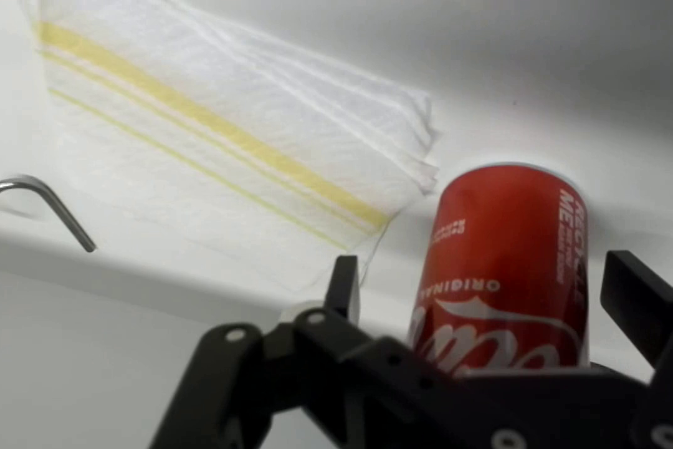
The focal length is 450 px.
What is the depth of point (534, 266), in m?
0.139
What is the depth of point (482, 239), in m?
0.146
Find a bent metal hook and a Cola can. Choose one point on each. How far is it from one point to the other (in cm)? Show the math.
Bent metal hook: pixel (48, 200), depth ≈ 26.9 cm
Cola can: pixel (505, 242), depth ≈ 14.3 cm
Difference in the image plane ≈ 24.0 cm
Depth difference = 26.9 - 14.3 = 12.6 cm
Total distance = sqrt(difference in the image plane^2 + depth difference^2) = sqrt(24.0^2 + 12.6^2) = 27.1 cm
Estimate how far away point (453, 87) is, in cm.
14.4
